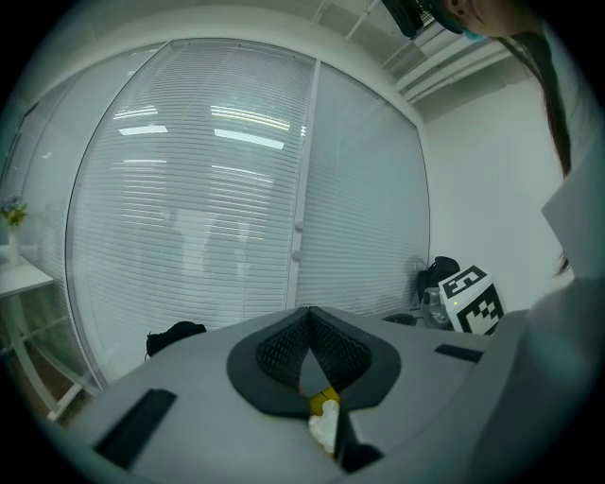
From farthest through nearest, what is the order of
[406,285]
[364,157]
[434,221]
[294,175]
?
[434,221] > [406,285] > [364,157] > [294,175]

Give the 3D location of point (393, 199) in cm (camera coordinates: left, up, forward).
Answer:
(-52.3, 23.4, 73.9)

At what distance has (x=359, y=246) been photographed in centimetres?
63.6

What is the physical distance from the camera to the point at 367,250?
25.72 inches

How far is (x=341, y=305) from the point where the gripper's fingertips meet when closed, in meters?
0.570

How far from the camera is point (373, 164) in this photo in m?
0.686

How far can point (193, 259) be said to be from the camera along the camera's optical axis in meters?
0.394

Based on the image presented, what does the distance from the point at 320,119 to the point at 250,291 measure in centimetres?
81.9

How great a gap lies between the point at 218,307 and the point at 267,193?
0.435 m

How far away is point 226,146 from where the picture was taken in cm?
42.5

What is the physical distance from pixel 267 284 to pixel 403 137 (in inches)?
53.61

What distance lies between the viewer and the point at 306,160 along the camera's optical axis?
53.2 cm

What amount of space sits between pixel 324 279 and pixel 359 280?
19.5 cm

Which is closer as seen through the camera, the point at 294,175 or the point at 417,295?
the point at 294,175

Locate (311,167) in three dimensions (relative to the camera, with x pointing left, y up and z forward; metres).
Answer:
(-0.030, 0.297, 0.550)

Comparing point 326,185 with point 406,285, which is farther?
point 406,285

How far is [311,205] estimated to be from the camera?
548mm

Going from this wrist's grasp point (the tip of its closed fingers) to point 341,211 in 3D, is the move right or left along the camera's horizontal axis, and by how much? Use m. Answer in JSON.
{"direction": "right", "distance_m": 0.155}

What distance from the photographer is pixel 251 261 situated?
46.4 cm

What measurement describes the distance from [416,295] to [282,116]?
53.90 inches

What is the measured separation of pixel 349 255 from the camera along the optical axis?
0.612 m

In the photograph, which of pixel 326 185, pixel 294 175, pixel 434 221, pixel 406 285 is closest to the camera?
pixel 294 175

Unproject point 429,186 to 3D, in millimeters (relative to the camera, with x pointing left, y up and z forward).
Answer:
(-1053, 448, 928)

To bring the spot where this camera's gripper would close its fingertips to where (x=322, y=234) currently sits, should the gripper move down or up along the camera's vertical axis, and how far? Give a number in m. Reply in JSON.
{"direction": "up", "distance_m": 0.074}

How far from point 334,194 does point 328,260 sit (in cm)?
28.1

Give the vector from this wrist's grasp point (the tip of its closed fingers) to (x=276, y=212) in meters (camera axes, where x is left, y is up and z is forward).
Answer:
(0.106, 0.152, 0.385)

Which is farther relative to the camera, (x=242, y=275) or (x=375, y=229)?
(x=375, y=229)
